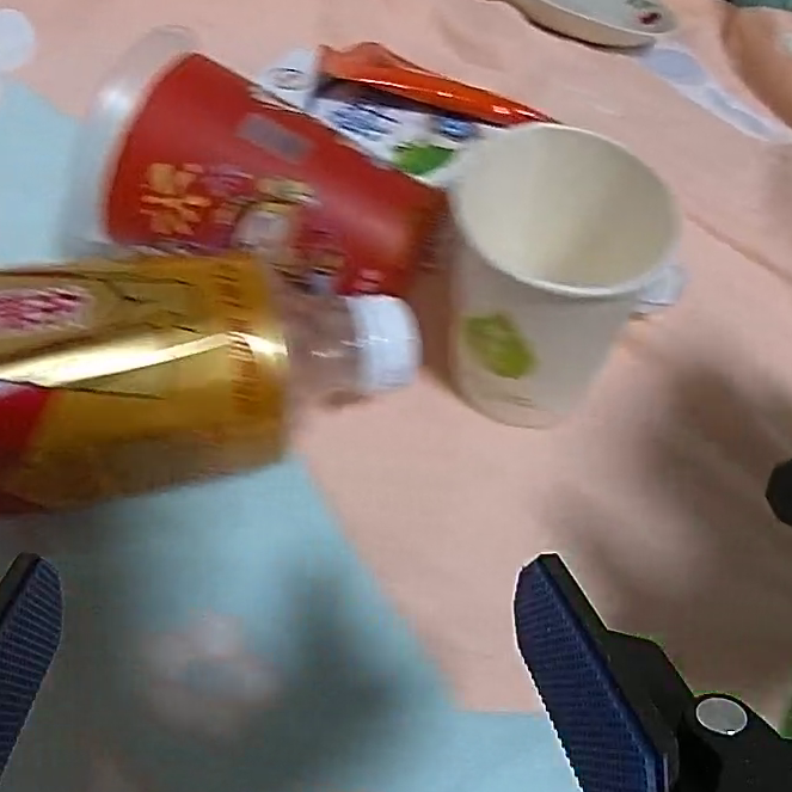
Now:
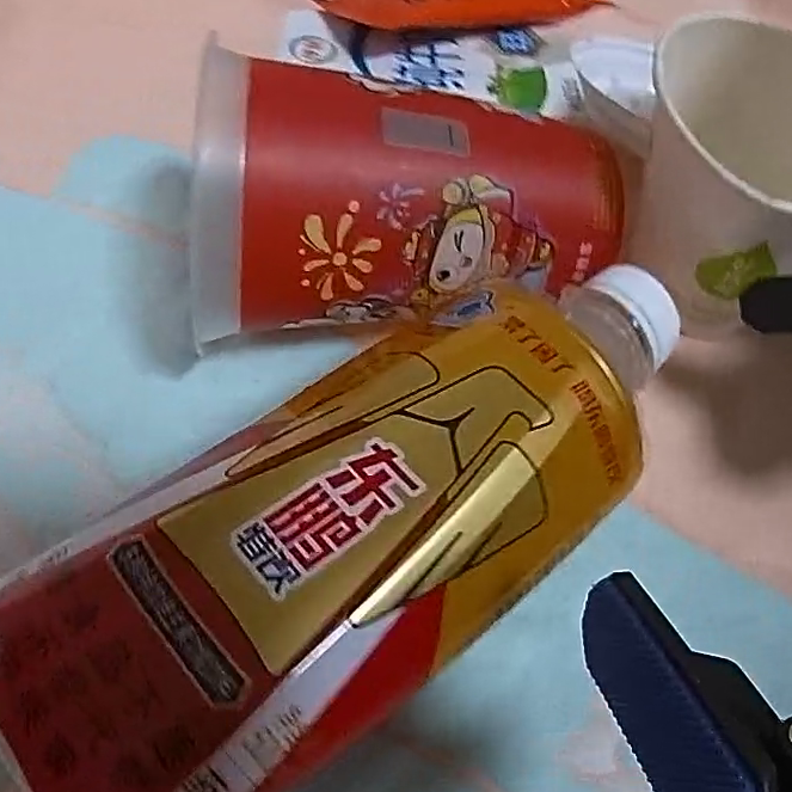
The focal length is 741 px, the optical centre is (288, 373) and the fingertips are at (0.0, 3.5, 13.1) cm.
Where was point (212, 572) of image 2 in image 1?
out of view
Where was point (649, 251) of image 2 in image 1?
[434, 300]
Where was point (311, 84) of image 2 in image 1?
[213, 78]
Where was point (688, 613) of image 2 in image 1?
[317, 600]
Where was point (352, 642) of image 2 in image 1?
out of view
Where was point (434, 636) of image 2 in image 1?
[33, 421]
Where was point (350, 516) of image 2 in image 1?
[26, 318]
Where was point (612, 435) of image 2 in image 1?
[256, 375]
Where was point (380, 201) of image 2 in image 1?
[209, 171]
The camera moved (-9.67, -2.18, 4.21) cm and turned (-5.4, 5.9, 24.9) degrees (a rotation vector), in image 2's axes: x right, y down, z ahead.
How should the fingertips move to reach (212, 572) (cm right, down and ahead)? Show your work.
In image 1: out of view, so can't triangulate
Depth ≈ 12.3 cm
Right of the camera = (x − centre x) × depth / focal length = (212 − 288) × 12.3 / 741 = -1.3 cm
Down from the camera = (y − centre y) × depth / focal length = (572 − 373) × 12.3 / 741 = 3.3 cm
From the fingertips = (right, down, depth) − fingertips = (-1.3, 3.3, 12.3) − (0.0, 3.5, 13.1) = (-1.3, -0.2, -0.8) cm
If I closed now, would that point be between the fingertips? yes
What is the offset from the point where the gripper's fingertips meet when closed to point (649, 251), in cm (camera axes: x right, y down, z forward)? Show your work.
In image 1: (434, 300)
Lens distortion: too large to triangulate
Depth ≈ 19.1 cm
Right of the camera ≈ 10.3 cm
Down from the camera ≈ -3.5 cm
From the fingertips = (right, down, depth) − fingertips = (10.3, -3.5, 19.1) − (0.0, 3.5, 13.1) = (10.3, -7.0, 6.0) cm
If I closed now, would that point be between the fingertips? no
